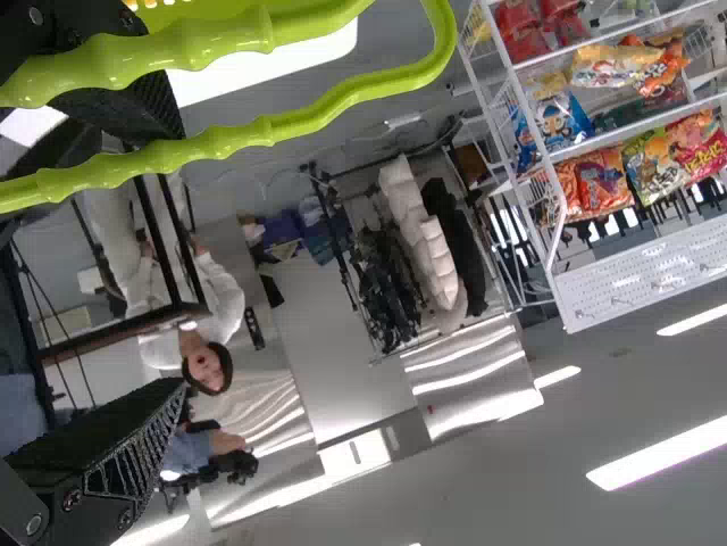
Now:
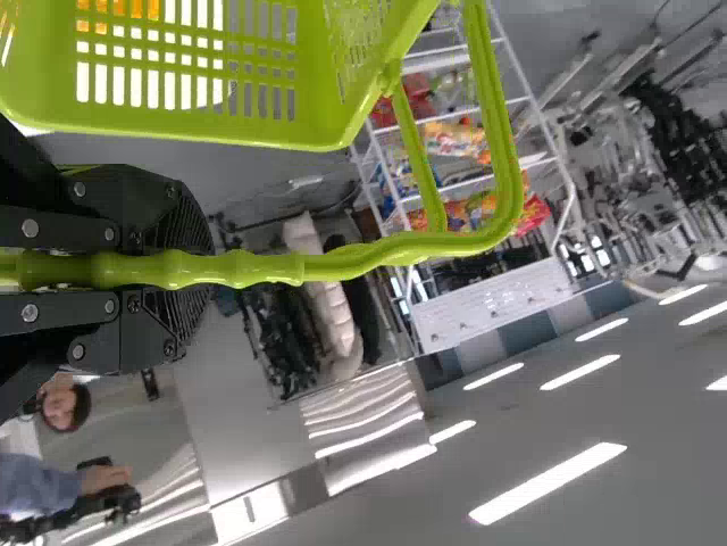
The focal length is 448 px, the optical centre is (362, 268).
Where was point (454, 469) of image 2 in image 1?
[561, 420]
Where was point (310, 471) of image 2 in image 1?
[413, 418]
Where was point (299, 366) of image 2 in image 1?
[400, 320]
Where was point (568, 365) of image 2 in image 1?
[690, 308]
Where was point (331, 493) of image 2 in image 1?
[433, 440]
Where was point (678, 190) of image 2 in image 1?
out of view
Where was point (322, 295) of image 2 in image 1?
[422, 245]
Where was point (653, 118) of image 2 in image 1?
out of view
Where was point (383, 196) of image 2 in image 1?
[518, 144]
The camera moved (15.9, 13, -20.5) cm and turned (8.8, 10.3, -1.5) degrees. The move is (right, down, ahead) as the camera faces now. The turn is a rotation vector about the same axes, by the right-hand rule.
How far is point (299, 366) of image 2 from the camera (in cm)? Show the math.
In image 1: (400, 320)
Lens distortion: small
With the camera's turn undone = (400, 320) rotated by (-8.8, -10.3, 1.5) degrees = (317, 392)
Shift in y = 392 − 366 = 26 px
Pixels from centre = 392 − 268 = 124 px
Depth = (focal length × move down − pixels from centre × move ahead) ÷ shift = (448 × 13 − 124 × (-20.5)) ÷ 26 = (5824 − (-2542)) ÷ 26 = 8366 ÷ 26 = 321.8 cm
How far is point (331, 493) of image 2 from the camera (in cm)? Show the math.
In image 1: (433, 440)
Lens distortion: small
With the camera's turn undone = (433, 440) rotated by (-8.8, -10.3, 1.5) degrees = (348, 523)
Shift in y = 523 − 493 = 30 px
Pixels from centre = 523 − 268 = 255 px
Depth = (focal length × move down − pixels from centre × move ahead) ÷ shift = (448 × 13 − 255 × (-20.5)) ÷ 30 = (5824 − (-5227.5)) ÷ 30 = 11051.5 ÷ 30 = 368.4 cm
